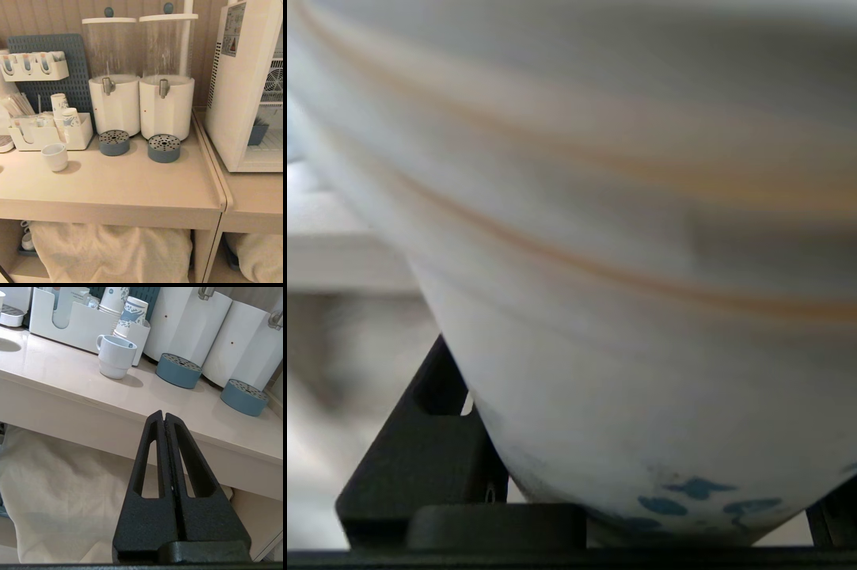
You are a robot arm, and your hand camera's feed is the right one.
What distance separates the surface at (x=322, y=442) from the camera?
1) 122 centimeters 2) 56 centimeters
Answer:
1)
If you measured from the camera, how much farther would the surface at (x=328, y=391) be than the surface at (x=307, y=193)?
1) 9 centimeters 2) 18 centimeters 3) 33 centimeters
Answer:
3)
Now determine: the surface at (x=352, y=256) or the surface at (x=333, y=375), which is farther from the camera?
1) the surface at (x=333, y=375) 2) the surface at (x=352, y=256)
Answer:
1)
